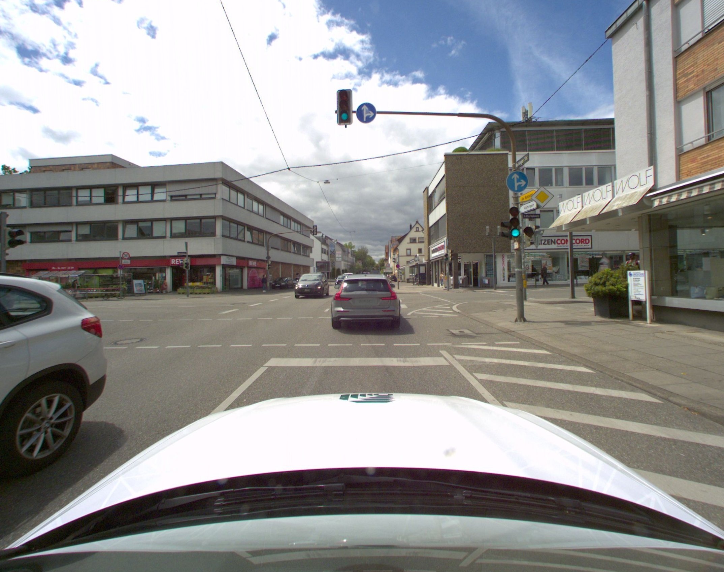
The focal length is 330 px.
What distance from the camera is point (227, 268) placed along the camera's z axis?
33.5 metres

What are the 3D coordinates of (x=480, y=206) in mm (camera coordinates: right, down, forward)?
(9469, -6322, 25938)

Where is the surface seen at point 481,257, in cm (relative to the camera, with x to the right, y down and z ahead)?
(1009, -239, 2766)

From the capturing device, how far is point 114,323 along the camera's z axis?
11.3ft

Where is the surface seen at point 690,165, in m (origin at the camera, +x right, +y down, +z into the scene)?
(9.06, -3.28, 8.86)

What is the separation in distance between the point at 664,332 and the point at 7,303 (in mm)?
10320

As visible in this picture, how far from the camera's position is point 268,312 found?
13098 millimetres

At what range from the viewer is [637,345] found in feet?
19.0

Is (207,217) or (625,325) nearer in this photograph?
(625,325)

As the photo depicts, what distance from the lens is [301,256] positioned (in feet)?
180

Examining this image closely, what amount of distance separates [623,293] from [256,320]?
10.4m

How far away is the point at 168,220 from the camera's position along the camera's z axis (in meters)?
31.8

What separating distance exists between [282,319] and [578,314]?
8988mm

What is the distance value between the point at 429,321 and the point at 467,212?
1856 centimetres

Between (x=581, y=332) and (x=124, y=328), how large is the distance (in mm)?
8124

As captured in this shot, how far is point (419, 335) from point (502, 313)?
4257mm

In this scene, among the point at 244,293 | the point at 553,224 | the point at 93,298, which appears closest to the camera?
the point at 93,298

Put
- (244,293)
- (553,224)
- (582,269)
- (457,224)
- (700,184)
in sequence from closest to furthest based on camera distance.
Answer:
(700,184) < (553,224) < (457,224) < (244,293) < (582,269)

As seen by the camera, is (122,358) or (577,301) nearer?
(122,358)

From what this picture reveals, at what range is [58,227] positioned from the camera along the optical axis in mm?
33024

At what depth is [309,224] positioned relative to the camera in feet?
196

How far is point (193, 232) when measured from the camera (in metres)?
35.7
